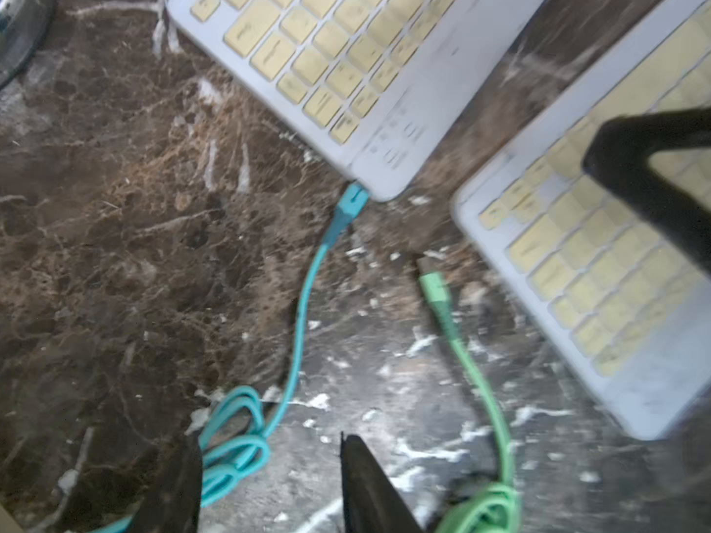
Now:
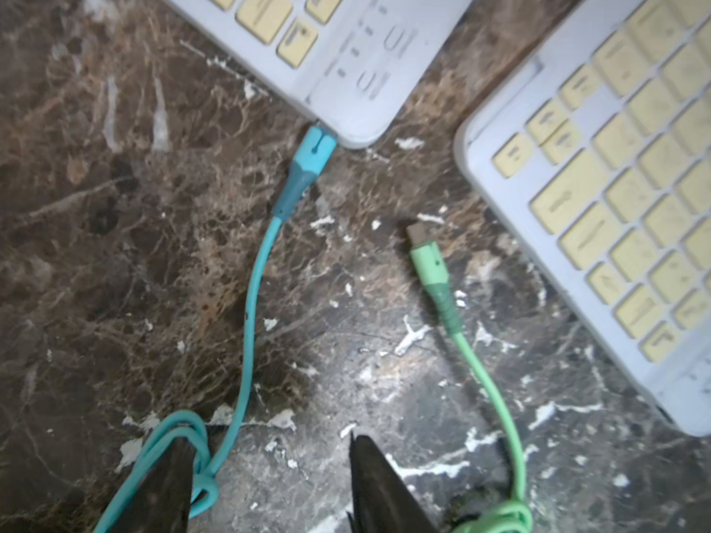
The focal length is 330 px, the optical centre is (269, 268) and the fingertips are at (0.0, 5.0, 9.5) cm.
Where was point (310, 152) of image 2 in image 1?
[350, 201]
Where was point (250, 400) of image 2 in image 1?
[296, 384]
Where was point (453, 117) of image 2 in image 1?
[451, 185]
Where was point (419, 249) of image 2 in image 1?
[426, 275]
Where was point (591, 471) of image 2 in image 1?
[562, 467]
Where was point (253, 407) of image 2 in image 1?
[297, 389]
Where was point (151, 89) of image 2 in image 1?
[239, 151]
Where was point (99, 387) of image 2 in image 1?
[181, 363]
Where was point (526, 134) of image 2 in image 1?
[502, 200]
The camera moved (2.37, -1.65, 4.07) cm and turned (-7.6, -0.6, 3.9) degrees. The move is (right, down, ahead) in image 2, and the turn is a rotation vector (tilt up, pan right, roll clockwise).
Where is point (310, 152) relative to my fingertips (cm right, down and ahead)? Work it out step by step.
In image 1: (350, 201)
Lens distortion: small
With the camera's turn undone = (350, 201) rotated by (7.6, 0.6, -3.9) degrees = (350, 148)
Disparity in x = 350 - 310 = 40 px
Pixels from centre = 350 - 269 = 81 px
Depth = (focal length × move right - pixels from centre × move ahead) / disparity = (330 × 2.37 - 81 × 4.07) / 40 = (782.1 - 329.67) / 40 = 452.43 / 40 = 11.3 cm
Right of the camera ≈ 1.4 cm
Down from the camera ≈ -3.7 cm
Offset = (right, down, depth) - fingertips = (1.4, -3.7, 11.3) - (0.0, 5.0, 9.5) = (1.4, -8.7, 1.8) cm
If I closed now, would that point be between the fingertips? no
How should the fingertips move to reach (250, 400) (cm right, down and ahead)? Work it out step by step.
In image 1: (296, 384)
Lens distortion: small
With the camera's turn undone = (296, 384) rotated by (7.6, 0.6, -3.9) degrees = (305, 335)
Disparity in y = 335 - 400 = -65 px
Pixels from centre = 335 - 268 = 67 px
Depth = (focal length × move down - pixels from centre × move ahead) / disparity = (330 × (-1.65) - 67 × 4.07) / (-65) = (-544.5 - 272.69) / (-65) = -817.19 / (-65) = 12.6 cm
Right of the camera ≈ -0.7 cm
Down from the camera ≈ 4.7 cm
Offset = (right, down, depth) - fingertips = (-0.7, 4.7, 12.6) - (0.0, 5.0, 9.5) = (-0.7, -0.3, 3.1) cm
If I closed now, would that point be between the fingertips? no
